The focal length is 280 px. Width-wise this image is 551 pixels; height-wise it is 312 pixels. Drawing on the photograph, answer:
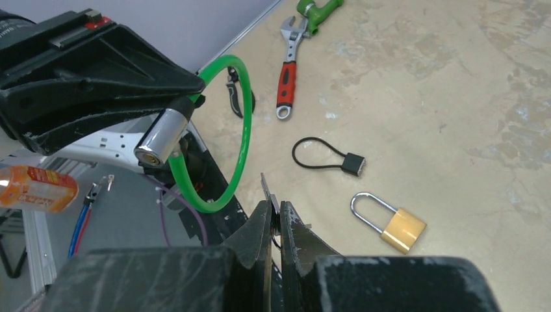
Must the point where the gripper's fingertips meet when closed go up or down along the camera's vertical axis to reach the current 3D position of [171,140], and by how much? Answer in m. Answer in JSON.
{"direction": "up", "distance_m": 0.039}

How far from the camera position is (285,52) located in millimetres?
633

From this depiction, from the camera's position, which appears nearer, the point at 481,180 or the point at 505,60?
the point at 481,180

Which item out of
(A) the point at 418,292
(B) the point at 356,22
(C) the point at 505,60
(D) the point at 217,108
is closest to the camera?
(A) the point at 418,292

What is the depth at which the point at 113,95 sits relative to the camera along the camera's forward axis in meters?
0.198

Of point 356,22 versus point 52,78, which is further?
point 356,22

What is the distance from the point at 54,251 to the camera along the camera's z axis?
722 millimetres

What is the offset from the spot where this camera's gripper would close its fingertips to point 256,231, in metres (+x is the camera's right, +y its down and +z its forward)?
(-0.006, -0.002, -0.052)

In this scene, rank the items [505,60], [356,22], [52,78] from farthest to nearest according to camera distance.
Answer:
[356,22] → [505,60] → [52,78]

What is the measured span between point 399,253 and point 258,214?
1.276ft

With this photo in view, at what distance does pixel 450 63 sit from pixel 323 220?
35.2 centimetres

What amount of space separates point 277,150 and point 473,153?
333 mm

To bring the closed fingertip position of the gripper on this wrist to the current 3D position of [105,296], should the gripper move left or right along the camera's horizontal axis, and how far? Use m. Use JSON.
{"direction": "left", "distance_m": 0.017}

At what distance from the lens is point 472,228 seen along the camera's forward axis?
0.406 metres

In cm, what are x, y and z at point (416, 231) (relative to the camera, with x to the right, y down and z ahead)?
(20.2, 10.7, 41.6)

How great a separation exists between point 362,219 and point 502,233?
7.53 inches

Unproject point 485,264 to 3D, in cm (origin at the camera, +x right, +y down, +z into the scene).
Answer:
(28.4, 14.6, 38.8)

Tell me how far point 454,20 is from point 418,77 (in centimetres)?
12.7

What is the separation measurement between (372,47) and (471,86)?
0.626 feet

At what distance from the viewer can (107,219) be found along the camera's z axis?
2.238ft

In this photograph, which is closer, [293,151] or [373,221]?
[373,221]

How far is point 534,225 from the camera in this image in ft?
1.247

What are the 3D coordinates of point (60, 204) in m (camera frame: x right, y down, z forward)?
(-0.570, 0.115, 0.721)

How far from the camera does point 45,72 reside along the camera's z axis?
178 mm

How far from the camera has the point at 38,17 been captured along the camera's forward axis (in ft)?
1.676

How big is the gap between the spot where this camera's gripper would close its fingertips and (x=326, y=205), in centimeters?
36.2

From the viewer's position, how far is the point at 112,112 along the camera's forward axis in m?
0.210
